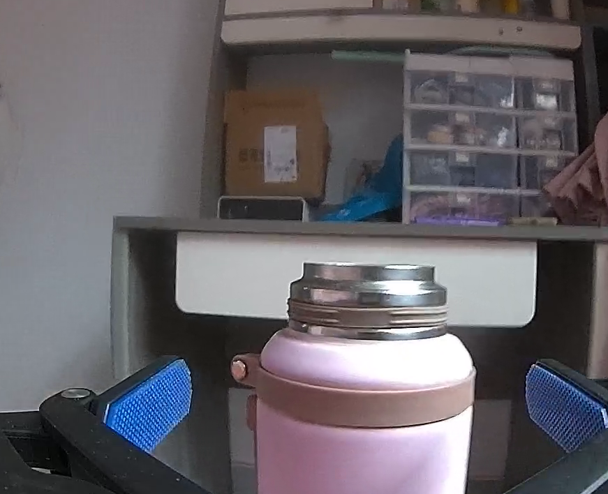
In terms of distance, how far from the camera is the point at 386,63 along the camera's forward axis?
1.344 metres

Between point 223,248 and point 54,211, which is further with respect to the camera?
point 54,211

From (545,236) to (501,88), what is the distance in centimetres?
47.3

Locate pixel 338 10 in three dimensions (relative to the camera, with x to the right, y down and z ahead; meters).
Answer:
(0.072, -0.578, 1.193)

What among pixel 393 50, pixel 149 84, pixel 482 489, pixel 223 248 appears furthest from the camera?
pixel 149 84

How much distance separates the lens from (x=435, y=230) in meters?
0.776

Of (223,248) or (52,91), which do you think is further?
(52,91)

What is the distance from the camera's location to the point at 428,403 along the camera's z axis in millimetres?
171

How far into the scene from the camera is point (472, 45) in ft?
3.700

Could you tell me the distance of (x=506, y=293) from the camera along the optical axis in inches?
30.19

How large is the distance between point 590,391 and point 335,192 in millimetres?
1290

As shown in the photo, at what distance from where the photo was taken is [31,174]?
1.630 metres

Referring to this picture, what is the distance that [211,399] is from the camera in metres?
1.297

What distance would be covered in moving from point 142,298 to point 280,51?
78.5 cm

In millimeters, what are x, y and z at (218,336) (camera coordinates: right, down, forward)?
(-226, 232, 1348)

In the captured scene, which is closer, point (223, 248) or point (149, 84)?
point (223, 248)

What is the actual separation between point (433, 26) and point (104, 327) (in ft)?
4.201

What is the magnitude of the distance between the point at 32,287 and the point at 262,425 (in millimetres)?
1703

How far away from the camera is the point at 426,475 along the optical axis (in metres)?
0.169

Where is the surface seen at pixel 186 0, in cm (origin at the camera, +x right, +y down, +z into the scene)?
(-39.9, -78.5, 153.4)

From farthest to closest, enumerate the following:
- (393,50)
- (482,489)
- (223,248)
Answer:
(482,489)
(393,50)
(223,248)

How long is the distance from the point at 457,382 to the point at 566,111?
1.072 metres

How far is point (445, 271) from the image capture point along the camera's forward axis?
0.781m
